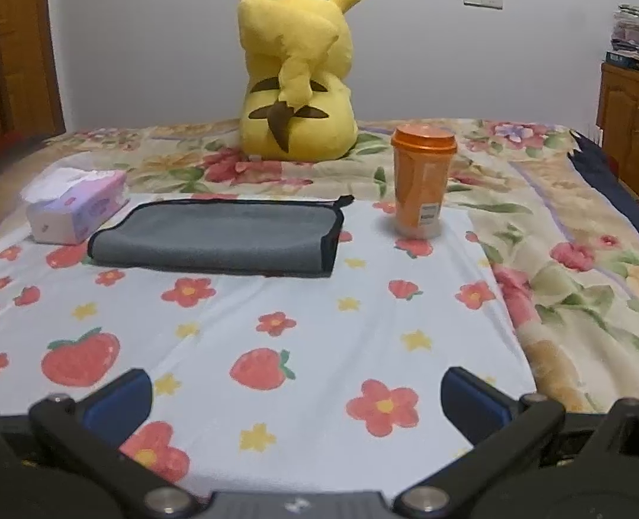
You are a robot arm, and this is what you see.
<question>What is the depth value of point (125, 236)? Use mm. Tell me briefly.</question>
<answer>Seen from the camera, point (125, 236) lies at a depth of 518 mm.</answer>
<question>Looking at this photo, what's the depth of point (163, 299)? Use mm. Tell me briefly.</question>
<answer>Measured from the camera, point (163, 299) is 433 mm away.</answer>
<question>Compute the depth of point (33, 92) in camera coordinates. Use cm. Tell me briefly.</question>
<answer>Along the camera's viewing axis, point (33, 92) is 161.5 cm out.</answer>
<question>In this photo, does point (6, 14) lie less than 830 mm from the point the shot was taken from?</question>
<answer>no</answer>
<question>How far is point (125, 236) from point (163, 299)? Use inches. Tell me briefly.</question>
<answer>The direct distance between point (125, 236) and point (163, 299) works out to 5.5 in.</answer>
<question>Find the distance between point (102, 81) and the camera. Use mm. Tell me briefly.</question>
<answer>The camera is separated from point (102, 81) by 1795 mm.</answer>
